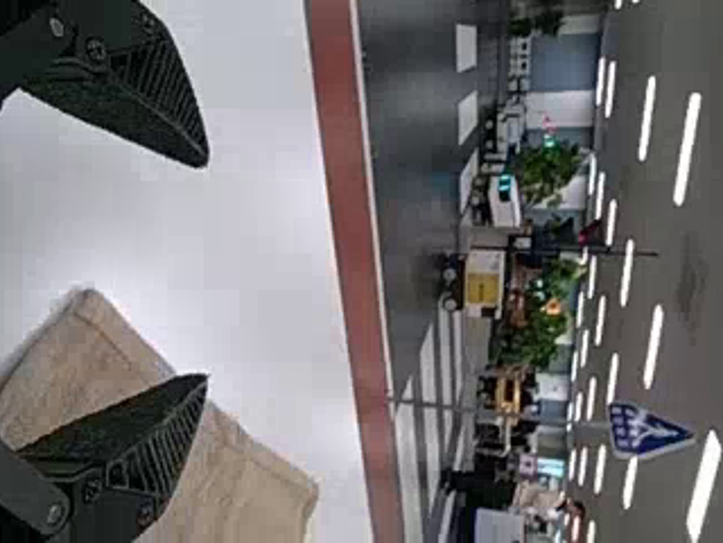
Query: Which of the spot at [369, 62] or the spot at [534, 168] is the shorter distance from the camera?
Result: the spot at [369, 62]
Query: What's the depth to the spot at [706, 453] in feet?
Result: 13.8ft
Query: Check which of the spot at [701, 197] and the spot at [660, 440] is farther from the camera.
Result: the spot at [701, 197]
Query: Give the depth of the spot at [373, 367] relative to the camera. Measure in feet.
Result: 11.4ft
